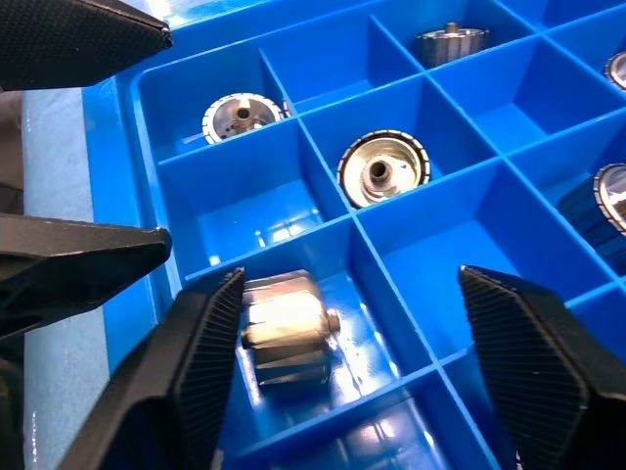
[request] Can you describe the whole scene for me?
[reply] A blue plastic tray is divided into a grid of compartments, some empty and some holding a shiny, round metal part. Dark gripper fingers reach in from the left and the bottom of the view. One metal part sits on its side close to the gripper.
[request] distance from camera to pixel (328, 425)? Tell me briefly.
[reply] Somewhere near 10.2 cm.
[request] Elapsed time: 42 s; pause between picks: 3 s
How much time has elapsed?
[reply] The elapsed time is 42 s.
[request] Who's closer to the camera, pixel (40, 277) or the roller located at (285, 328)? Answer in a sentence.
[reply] Pixel (40, 277) sits closer.
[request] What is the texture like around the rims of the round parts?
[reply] Their rims are ridged, with small, evenly spaced notches.
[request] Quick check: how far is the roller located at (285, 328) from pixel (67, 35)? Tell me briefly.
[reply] Around 9.7 cm, point to point.
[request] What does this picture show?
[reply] It shows dark gripper fingers over a divided blue tray with several shiny, round metal parts in its compartments.
